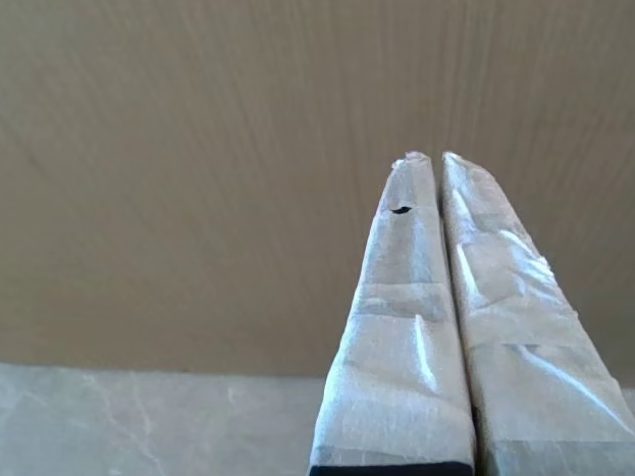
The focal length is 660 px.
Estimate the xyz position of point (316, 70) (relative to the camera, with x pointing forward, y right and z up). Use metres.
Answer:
(0.279, 0.000, 0.070)

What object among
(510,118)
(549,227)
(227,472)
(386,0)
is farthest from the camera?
(227,472)

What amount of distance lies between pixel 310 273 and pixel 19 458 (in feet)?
1.515

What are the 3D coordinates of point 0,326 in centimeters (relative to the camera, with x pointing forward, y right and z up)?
(65.3, -29.4, -8.2)

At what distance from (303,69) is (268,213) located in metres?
0.134

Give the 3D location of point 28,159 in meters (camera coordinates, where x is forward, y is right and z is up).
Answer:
(0.367, -0.153, 0.042)

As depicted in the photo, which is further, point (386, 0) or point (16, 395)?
point (16, 395)

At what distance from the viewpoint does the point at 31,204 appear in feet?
1.360

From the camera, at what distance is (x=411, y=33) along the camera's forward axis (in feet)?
0.832

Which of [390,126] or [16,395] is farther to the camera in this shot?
[16,395]

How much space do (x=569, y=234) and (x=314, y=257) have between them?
16.5 cm

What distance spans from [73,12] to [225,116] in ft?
0.261

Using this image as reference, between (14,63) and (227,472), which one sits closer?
(14,63)

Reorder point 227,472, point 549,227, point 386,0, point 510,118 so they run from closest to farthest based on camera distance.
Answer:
point 386,0 < point 510,118 < point 549,227 < point 227,472

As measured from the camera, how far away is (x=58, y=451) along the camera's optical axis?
74.4 centimetres

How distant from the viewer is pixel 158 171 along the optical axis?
36.6 cm

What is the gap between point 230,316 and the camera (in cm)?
57.0

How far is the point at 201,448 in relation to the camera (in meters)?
0.727

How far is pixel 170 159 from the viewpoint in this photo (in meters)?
0.354

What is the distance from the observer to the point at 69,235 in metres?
0.450

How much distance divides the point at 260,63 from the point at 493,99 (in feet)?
0.334

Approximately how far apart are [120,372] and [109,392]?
2.4cm

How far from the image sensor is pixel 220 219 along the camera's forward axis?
41.0 centimetres
